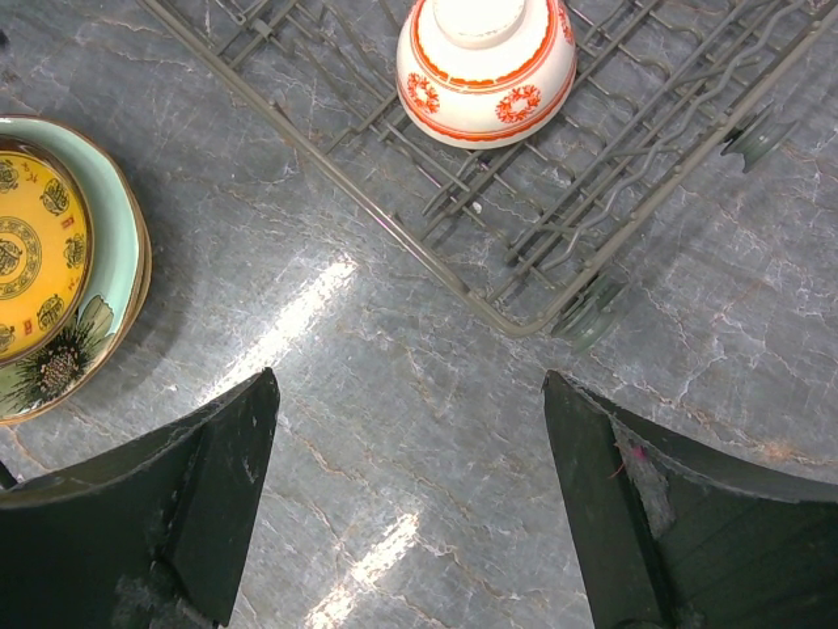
Relative to the cream floral plate at (39, 380), the gripper is on the right.
In this photo, the way the dish rack at (519, 226) must go, left or right, to reach the cream floral plate at (39, 380) is left.
To reach the horizontal middle of the picture, the small yellow dark-patterned plate at (45, 216) must slide right.
Measured against the red-and-white patterned bowl at (487, 66), the small yellow dark-patterned plate at (45, 216) falls to the left in the image.
The answer for where the dish rack at (519, 226) is vertically in the image relative to the red-and-white patterned bowl at (487, 66) is down.
